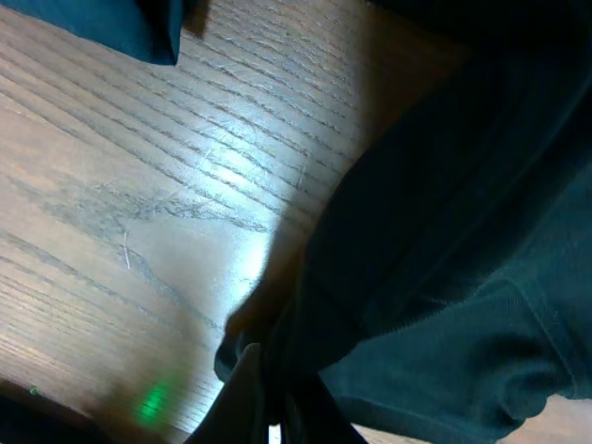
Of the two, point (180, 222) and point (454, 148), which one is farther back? point (180, 222)
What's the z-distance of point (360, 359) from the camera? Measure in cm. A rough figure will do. 21
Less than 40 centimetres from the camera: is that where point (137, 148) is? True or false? true
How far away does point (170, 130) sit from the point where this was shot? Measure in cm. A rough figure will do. 17
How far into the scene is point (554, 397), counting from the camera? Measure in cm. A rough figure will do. 20
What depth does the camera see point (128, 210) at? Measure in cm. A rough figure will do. 19
